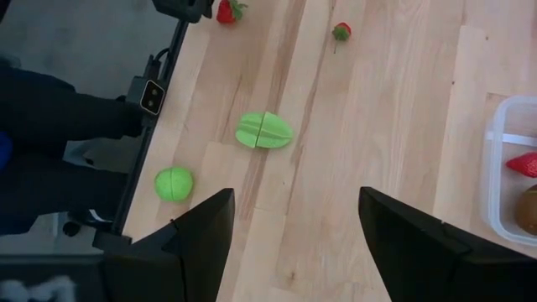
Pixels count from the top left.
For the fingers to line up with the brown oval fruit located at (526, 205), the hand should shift 11.5 in right.
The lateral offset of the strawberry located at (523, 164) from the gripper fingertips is 12.1 in right.
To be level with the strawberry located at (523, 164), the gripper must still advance 8.4 in.
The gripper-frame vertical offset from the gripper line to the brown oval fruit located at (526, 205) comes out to 4.5 in down.
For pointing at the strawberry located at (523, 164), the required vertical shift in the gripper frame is down.
